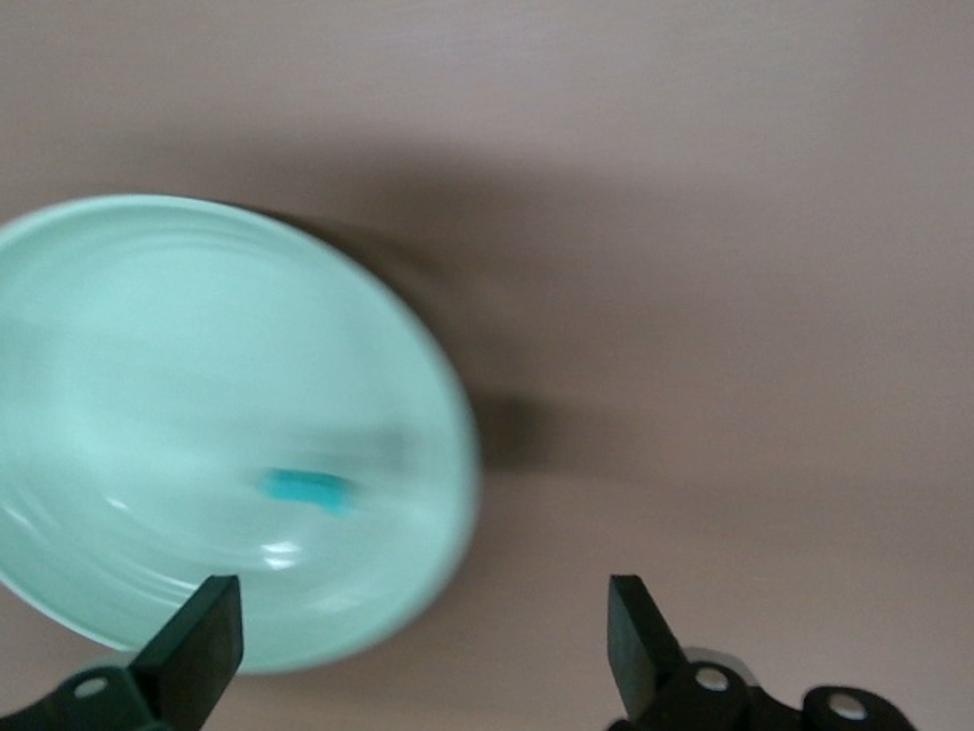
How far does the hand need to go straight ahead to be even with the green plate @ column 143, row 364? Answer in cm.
6.9 cm along the approach axis.
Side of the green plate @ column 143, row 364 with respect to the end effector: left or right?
The answer is left.
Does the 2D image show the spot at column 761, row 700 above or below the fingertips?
The spot at column 761, row 700 appears below the fingertips in the 2D image.
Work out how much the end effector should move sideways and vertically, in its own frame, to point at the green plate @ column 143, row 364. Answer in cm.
It's 10.9 cm to the left and 5.2 cm up in the gripper's frame.
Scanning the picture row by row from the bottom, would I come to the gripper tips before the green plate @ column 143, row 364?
Yes.
